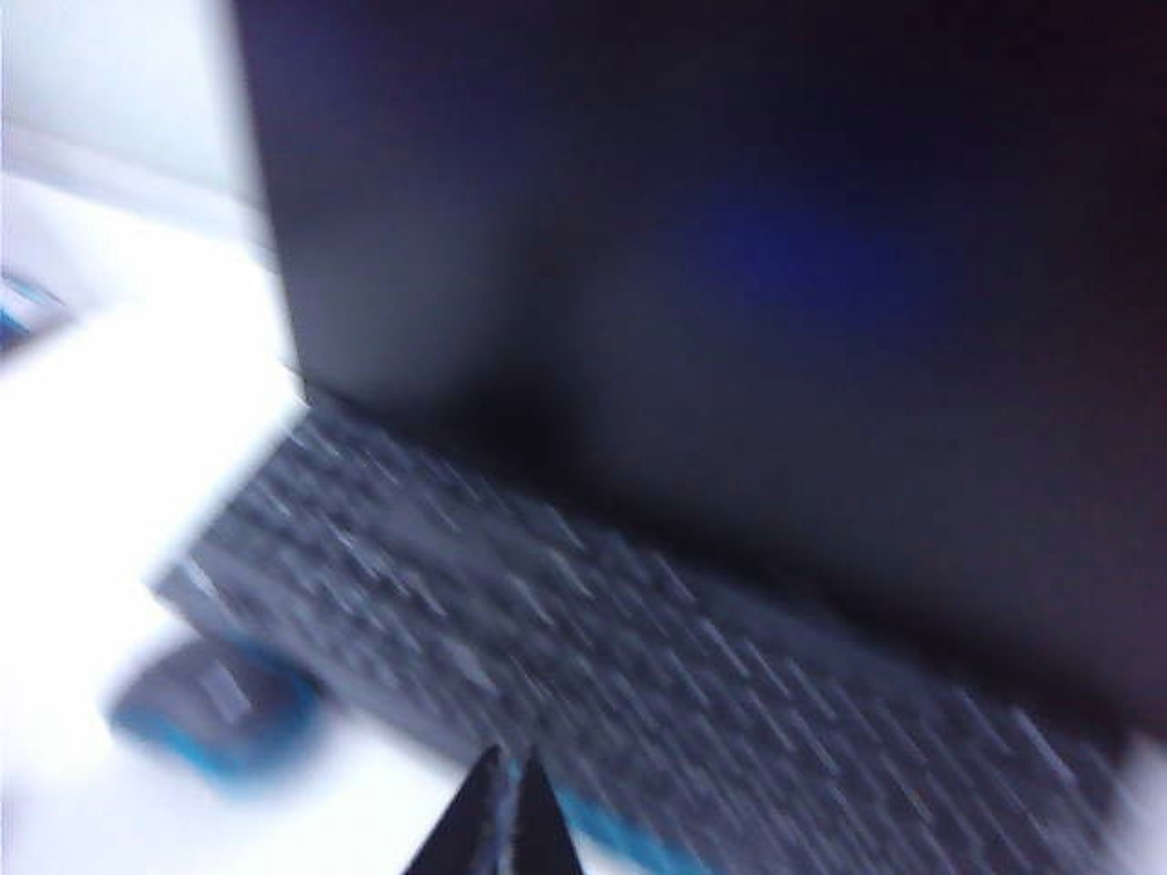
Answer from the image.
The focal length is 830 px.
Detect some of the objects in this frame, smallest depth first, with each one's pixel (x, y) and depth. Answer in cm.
1. black monitor: [868, 299]; 23.4 cm
2. blue object: [611, 830]; 33.2 cm
3. black computer mouse: [232, 711]; 34.2 cm
4. black keyboard: [684, 719]; 34.7 cm
5. blue object: [26, 310]; 63.4 cm

